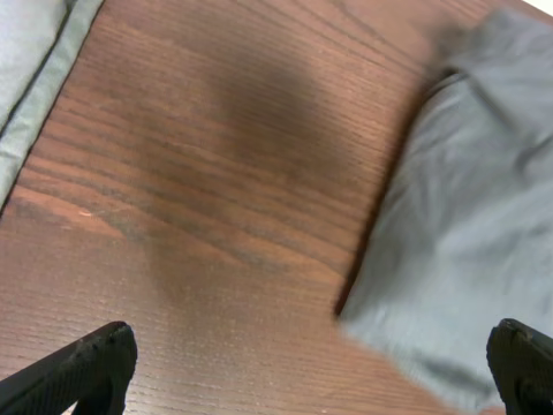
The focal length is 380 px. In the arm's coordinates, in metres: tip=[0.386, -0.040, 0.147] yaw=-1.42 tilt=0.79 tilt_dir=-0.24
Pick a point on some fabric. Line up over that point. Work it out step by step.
Fabric: pixel (13, 39)
Going straight down, the gripper lands at: (223, 319)
Gap right in the image ≈ -0.135 m
Gap up in the image ≈ 0.156 m
Image right, in the arm's axes = (cos(yaw), sin(yaw)) = (cos(-1.42), sin(-1.42)) = (0.150, -0.989)
Image up, in the arm's axes = (-sin(yaw), cos(yaw)) = (0.989, 0.150)
Move = gap right · image right + gap up · image up = -0.135 · (0.150, -0.989) + 0.156 · (0.989, 0.150) = (0.134, 0.157) m
New position = tip + move = (0.386, -0.040) + (0.134, 0.157) = (0.520, 0.117) m
Distance to move = √(0.134² + 0.157²) = 0.206 m
Lined up to begin with (within 0.02 m)? 0.206 ≥ 0.02, so no
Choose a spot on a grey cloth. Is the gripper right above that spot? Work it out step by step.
Grey cloth: pixel (527, 228)
Going straight down, the gripper lands at: (223, 319)
Gap right in the image ≈ 0.250 m
Gap up in the image ≈ 0.076 m
Image right, in the arm's axes = (cos(yaw), sin(yaw)) = (cos(-1.42), sin(-1.42)) = (0.150, -0.989)
Image up, in the arm's axes = (-sin(yaw), cos(yaw)) = (0.989, 0.150)
Move = gap right · image right + gap up · image up = 0.250 · (0.150, -0.989) + 0.076 · (0.989, 0.150) = (0.113, -0.236) m
New position = tip + move = (0.386, -0.040) + (0.113, -0.236) = (0.499, -0.276) m
Distance to move = √(0.113² + (-0.236)²) = 0.262 m
Lined up (within 0.02 m)? 0.262 ≥ 0.02, so no
